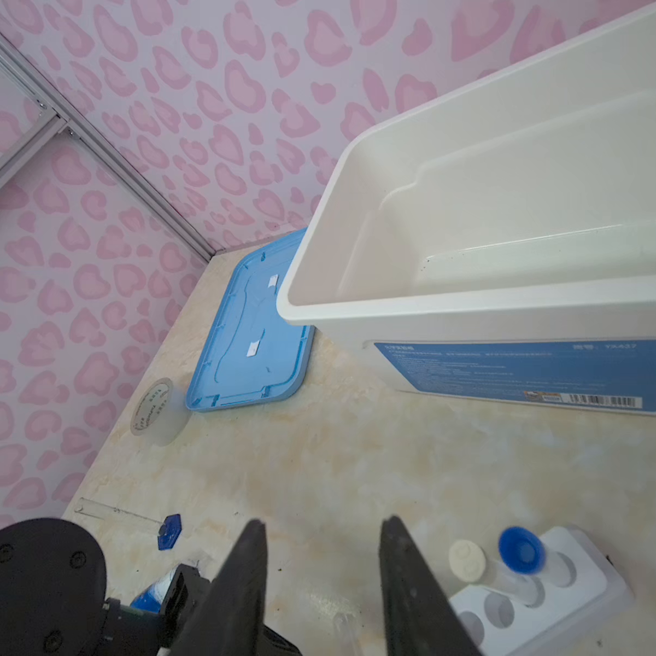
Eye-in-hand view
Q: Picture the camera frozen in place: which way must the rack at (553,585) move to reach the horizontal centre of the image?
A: Left
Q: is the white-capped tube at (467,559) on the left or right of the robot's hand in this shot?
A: Right
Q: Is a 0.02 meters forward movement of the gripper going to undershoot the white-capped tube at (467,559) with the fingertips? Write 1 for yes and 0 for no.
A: 1
